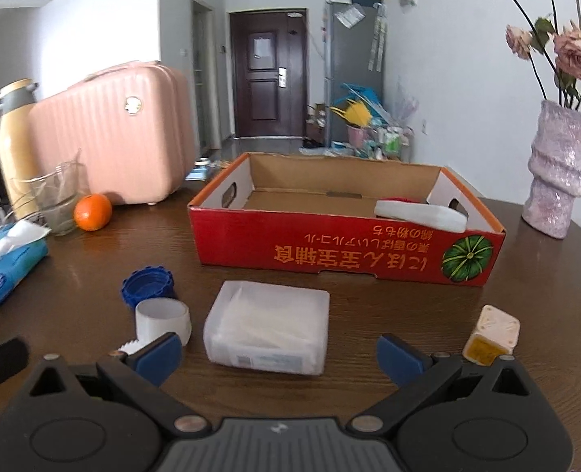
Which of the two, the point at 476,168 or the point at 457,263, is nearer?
the point at 457,263

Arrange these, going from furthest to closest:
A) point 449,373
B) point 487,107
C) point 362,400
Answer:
1. point 487,107
2. point 362,400
3. point 449,373

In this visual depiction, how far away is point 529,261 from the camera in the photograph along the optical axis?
0.33 metres

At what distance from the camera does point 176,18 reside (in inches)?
87.24

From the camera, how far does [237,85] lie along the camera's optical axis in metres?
4.14

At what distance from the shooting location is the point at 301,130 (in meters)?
4.45

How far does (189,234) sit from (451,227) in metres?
0.31

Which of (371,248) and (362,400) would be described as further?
(371,248)

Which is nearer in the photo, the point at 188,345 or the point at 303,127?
the point at 188,345

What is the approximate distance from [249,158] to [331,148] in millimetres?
2421

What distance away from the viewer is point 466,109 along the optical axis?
1069 mm

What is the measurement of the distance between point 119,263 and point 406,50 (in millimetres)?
2268

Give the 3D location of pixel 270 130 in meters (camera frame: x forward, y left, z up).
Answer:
(4.483, 0.303, 1.646)

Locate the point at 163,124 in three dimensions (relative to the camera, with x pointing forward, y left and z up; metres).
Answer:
(0.397, 0.184, 0.168)

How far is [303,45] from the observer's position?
3.78m

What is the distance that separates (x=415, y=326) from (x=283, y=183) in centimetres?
32.2

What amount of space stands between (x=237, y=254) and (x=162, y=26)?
276.0 cm

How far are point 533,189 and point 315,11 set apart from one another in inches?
173.22

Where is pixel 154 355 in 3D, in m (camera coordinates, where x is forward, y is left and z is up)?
(0.096, 0.050, -0.043)

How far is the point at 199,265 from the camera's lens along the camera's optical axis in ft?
1.04

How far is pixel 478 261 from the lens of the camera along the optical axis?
26.3 cm

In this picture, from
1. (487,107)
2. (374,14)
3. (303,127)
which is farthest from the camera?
(303,127)

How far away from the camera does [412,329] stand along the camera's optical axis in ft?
0.77
